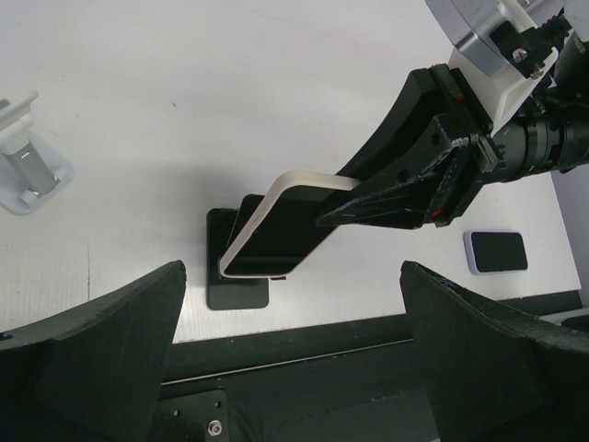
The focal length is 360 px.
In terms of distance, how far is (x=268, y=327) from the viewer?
417mm

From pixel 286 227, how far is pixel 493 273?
1.615ft

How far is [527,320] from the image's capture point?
0.279 ft

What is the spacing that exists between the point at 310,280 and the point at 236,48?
32.5 cm

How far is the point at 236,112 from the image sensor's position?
1.519ft

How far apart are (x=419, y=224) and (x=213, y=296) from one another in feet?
0.752

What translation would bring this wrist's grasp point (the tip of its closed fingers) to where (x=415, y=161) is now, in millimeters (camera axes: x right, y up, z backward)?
(73, 56, -68)

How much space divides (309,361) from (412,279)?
32.8 centimetres

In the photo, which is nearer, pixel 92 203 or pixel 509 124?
pixel 509 124

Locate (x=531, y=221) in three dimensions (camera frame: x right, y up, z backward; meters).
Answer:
(0.471, 0.011, -0.717)

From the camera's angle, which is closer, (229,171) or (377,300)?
(229,171)

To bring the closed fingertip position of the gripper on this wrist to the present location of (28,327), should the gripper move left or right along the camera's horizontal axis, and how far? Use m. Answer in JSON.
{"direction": "left", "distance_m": 0.060}

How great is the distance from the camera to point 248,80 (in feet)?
1.583

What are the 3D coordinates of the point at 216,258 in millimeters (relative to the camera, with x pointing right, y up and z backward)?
(-88, -35, -400)

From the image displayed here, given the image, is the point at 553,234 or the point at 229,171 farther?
the point at 553,234

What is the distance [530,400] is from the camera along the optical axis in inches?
2.62

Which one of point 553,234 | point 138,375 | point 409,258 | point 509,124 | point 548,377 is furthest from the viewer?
point 553,234

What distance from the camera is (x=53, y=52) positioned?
377mm

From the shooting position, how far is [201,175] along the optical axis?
1.381 feet

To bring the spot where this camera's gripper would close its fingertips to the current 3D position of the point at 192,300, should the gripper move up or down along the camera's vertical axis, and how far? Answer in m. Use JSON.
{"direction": "down", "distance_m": 0.062}

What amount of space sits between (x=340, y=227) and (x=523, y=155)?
28.5cm

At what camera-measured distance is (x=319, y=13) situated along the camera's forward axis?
22.61 inches

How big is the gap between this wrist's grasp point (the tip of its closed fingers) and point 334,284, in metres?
0.331

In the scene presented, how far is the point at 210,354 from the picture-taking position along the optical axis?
15.11 inches

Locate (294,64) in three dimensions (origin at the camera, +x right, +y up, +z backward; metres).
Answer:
(-0.004, 0.236, -0.525)

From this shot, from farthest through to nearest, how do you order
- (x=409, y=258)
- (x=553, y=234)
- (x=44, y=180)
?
(x=553, y=234), (x=409, y=258), (x=44, y=180)

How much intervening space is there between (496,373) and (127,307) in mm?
93
